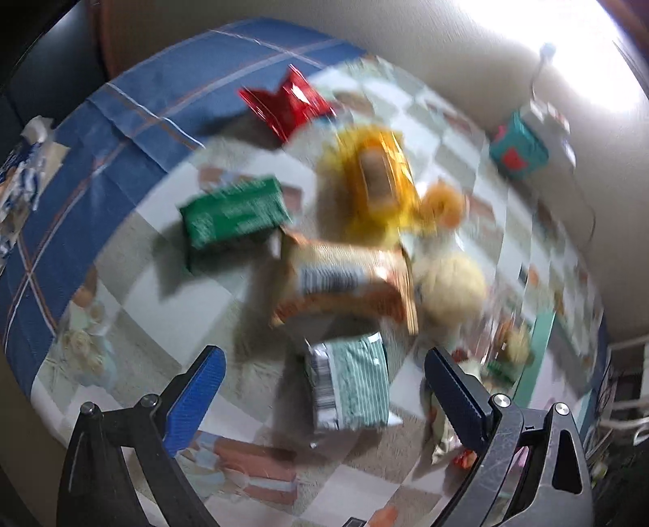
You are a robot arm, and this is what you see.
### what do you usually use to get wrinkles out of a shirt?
an iron

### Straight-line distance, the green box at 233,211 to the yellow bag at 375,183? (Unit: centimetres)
10.1 cm

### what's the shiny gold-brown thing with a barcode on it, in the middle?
a wrapped snack packet

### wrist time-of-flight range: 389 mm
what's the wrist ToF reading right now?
389 mm

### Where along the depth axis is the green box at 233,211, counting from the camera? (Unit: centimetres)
14.9 cm

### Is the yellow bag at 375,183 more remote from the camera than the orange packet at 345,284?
yes

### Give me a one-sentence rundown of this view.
Several wrapped snack packets and a couple of round items sit on a checked, patterned cloth, with two dark gripper fingers with blue pads reaching in from the bottom.

